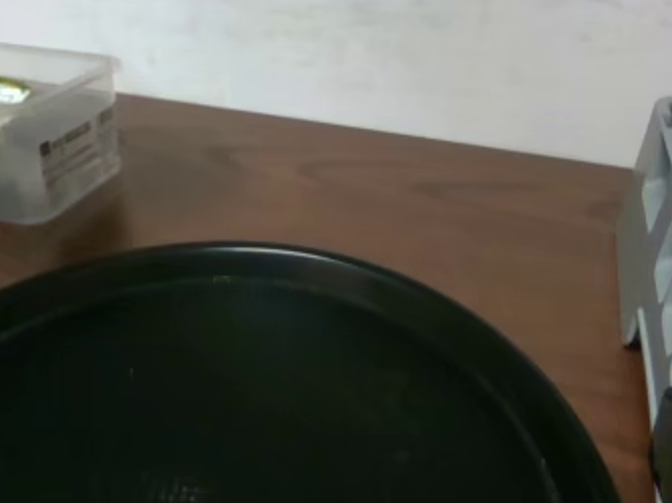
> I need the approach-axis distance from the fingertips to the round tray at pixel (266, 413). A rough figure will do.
18 centimeters
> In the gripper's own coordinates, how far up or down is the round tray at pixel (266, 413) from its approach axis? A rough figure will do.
16 centimeters down
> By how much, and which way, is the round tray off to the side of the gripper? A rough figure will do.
3 centimeters to the left
